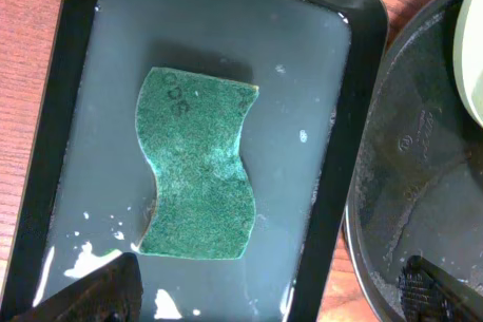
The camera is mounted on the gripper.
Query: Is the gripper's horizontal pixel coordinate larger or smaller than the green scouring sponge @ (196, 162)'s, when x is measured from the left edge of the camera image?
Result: larger
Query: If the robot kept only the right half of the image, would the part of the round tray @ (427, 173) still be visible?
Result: yes
